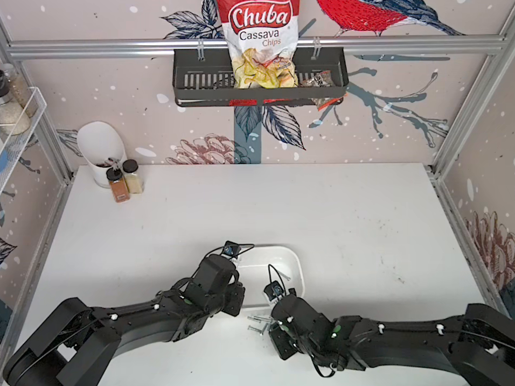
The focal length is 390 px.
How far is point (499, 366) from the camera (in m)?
0.48
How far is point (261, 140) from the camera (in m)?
1.22
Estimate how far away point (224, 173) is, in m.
1.26
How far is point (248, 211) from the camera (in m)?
1.14
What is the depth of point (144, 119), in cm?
114.6
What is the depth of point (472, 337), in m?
0.50
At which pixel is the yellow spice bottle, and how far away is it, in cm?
(132, 175), 112.1 cm
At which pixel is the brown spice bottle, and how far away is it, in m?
(120, 191), 1.129 m
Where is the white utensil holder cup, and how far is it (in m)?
(100, 144), 1.129 m
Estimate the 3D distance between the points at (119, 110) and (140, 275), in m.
0.48
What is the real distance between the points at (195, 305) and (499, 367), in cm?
45.8
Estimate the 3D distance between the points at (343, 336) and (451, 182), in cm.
85.1
